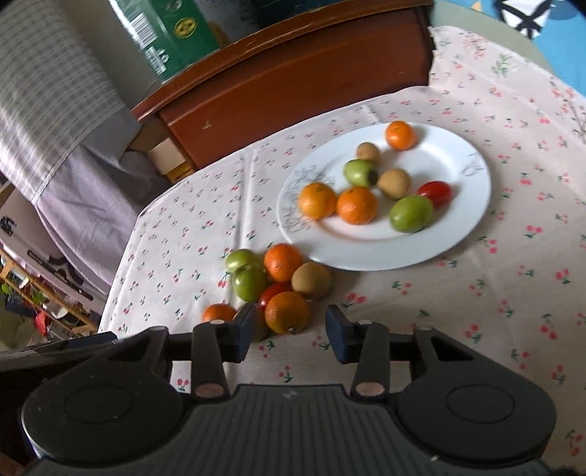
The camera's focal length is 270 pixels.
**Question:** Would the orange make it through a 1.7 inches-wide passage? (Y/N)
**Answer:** Y

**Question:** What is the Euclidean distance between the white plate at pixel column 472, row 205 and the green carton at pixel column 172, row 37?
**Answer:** Looks like 16.3 inches.

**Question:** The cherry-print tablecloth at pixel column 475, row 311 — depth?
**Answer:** 5.5 inches from the camera.

